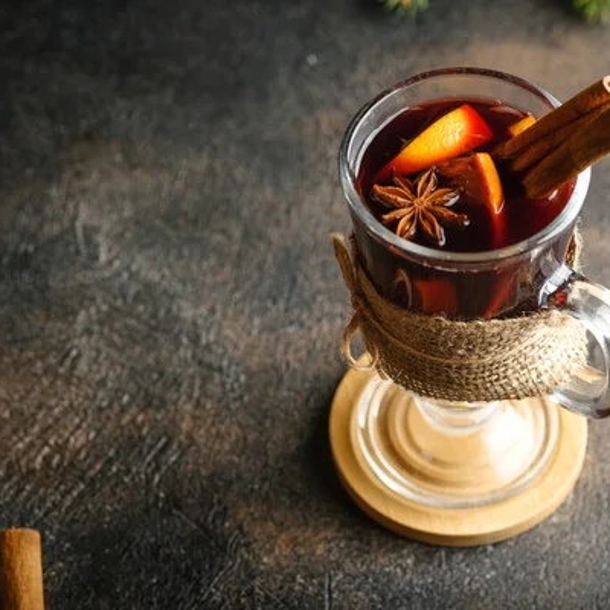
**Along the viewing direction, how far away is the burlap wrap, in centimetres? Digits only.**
57.6

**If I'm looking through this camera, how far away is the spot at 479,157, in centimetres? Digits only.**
54.8

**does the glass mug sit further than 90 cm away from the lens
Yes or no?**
No.

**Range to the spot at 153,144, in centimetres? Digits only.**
75.7

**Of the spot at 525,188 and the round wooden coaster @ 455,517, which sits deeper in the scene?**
round wooden coaster @ 455,517

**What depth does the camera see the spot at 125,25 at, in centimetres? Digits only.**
80.0

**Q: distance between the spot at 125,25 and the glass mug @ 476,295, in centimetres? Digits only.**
31.2

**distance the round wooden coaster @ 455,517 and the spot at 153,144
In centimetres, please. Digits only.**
22.5

